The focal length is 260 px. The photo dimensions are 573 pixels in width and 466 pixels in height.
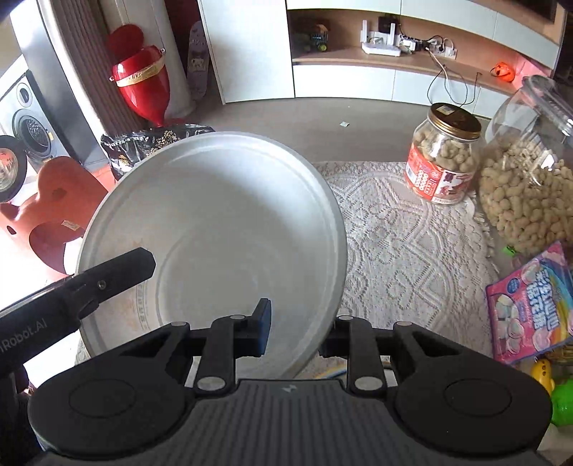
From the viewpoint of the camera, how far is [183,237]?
141 millimetres

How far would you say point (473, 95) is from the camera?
3.819 feet

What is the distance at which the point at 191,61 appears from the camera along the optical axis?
4.537 ft

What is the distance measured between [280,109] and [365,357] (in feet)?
5.010

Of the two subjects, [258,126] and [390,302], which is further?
[258,126]

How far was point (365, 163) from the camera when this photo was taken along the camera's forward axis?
0.468m

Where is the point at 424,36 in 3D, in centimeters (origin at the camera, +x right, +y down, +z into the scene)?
(87.7, -133.4, 118.5)

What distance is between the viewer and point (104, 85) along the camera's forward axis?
953 millimetres

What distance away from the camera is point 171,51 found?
111.7 centimetres

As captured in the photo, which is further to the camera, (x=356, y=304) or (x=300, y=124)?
(x=300, y=124)

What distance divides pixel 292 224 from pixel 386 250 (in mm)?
279

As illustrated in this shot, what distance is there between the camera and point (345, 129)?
4.043 ft

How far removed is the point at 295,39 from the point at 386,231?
1.414 m

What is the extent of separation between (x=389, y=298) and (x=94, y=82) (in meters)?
1.524

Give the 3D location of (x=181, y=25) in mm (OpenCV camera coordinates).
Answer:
(-666, -1333, 1137)

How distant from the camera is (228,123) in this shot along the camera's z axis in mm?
1351

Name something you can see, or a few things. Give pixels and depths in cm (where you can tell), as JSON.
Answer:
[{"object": "bowl", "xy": [215, 230], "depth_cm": 14.0}, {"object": "pink candy packet", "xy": [529, 304]}, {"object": "orange chair", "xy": [50, 211]}, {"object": "peanut jar", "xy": [444, 161], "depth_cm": 33.8}]

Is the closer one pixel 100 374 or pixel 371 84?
pixel 100 374
